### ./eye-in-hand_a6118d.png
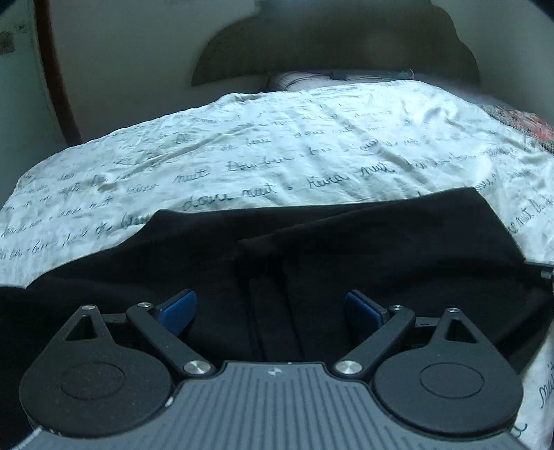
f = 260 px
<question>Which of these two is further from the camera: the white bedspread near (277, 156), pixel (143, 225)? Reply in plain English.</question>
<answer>The white bedspread near (277, 156) sits farther back.</answer>
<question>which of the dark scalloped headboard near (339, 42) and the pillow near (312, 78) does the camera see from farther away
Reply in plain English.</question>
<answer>That would be the dark scalloped headboard.</answer>
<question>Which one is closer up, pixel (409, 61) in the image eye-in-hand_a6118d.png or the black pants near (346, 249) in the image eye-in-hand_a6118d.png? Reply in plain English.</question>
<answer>The nearer one is the black pants near (346, 249) in the image eye-in-hand_a6118d.png.</answer>
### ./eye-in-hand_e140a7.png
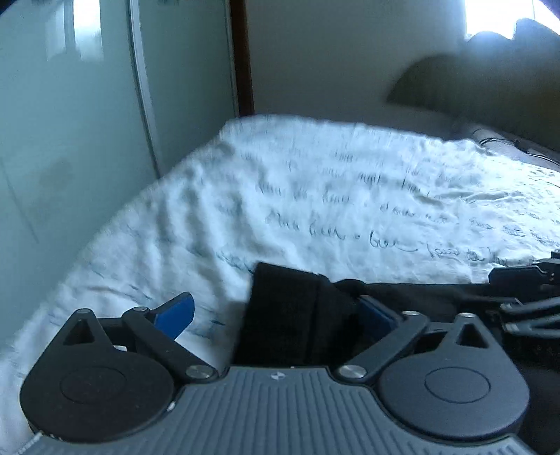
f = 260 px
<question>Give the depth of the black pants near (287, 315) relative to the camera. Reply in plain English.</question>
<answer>It's roughly 14.6 centimeters from the lens.</answer>
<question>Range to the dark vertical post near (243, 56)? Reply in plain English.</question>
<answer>The camera is 110.9 centimeters from the dark vertical post near (243, 56).</answer>
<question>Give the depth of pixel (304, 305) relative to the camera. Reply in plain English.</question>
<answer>Close to 14.8 centimeters.</answer>
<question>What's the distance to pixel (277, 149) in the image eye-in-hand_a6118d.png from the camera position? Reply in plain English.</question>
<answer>About 30.8 centimeters.</answer>
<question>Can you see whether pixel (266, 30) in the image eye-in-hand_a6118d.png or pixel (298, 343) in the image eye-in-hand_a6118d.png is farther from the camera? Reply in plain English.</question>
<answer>pixel (266, 30) in the image eye-in-hand_a6118d.png</answer>
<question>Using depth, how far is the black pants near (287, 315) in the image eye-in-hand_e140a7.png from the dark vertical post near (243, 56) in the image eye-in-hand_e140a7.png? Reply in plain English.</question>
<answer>137.8 centimeters or so.</answer>
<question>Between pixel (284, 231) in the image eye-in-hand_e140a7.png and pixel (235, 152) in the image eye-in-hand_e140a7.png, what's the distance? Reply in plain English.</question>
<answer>About 20.5 centimeters.</answer>
